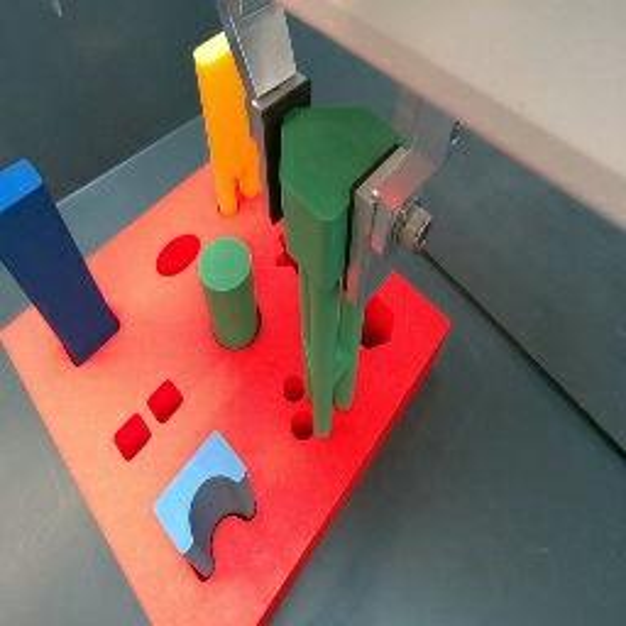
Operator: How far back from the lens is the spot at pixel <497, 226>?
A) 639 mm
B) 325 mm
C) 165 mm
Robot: B
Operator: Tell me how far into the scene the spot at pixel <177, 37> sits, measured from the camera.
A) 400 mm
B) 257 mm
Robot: A
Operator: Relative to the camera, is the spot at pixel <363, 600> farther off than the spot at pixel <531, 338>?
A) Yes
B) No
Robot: B
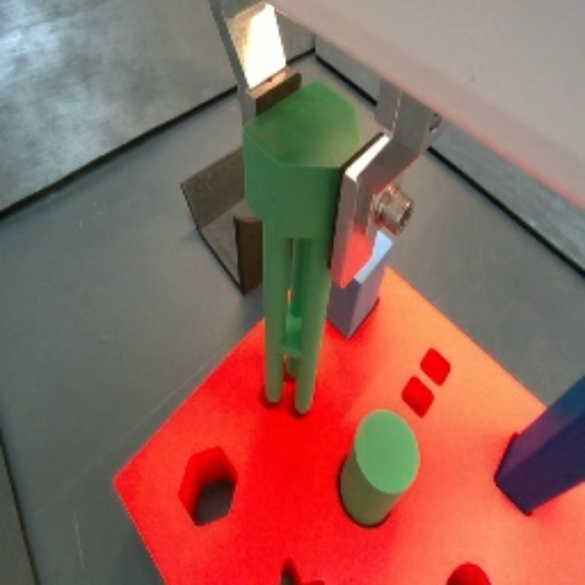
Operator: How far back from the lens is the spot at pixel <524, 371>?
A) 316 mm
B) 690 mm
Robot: A
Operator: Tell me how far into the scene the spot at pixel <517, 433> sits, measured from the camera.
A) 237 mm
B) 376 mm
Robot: A
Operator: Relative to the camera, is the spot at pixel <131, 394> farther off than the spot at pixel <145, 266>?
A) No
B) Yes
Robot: A
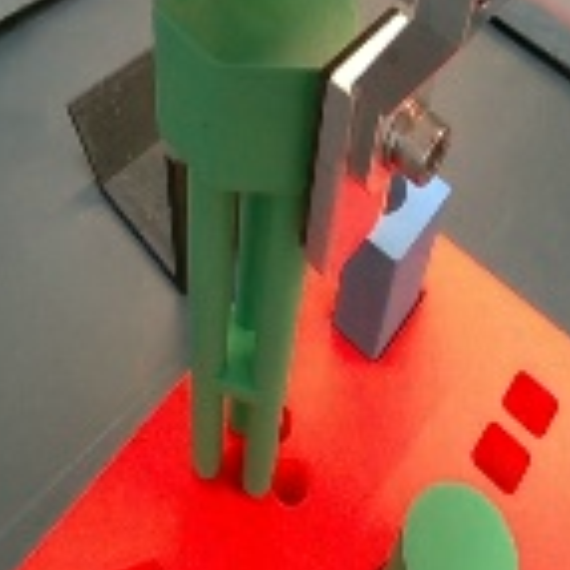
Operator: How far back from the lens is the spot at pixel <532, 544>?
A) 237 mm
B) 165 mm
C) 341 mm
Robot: A
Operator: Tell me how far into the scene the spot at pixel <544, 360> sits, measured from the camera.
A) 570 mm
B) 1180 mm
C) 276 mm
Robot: C
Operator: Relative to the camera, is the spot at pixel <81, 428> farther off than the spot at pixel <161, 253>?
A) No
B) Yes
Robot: A
